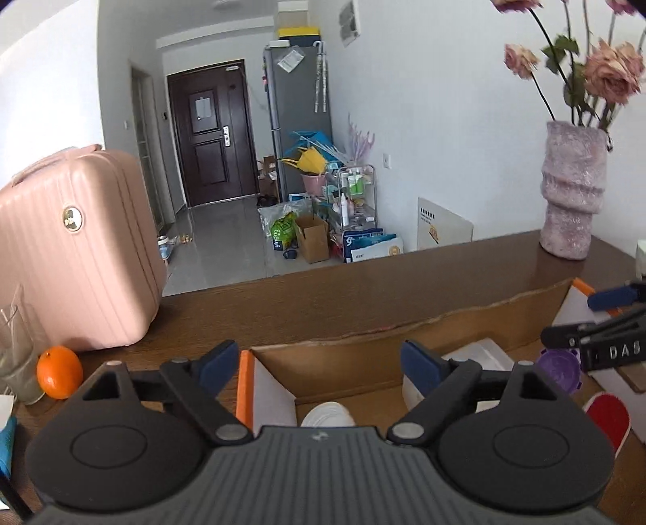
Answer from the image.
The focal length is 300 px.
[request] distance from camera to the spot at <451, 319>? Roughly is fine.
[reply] Depth: 23 centimetres.
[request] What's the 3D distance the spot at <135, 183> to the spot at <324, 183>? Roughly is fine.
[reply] It's about 203 centimetres.
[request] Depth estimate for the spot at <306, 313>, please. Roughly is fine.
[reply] The depth is 37 centimetres.
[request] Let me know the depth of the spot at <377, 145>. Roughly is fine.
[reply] It's 177 centimetres away.
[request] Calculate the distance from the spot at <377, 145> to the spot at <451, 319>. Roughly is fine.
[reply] Estimated: 176 centimetres.
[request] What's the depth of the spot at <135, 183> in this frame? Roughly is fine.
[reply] That's 32 centimetres.
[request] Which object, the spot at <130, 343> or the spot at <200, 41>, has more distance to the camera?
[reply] The spot at <200, 41> is deeper.
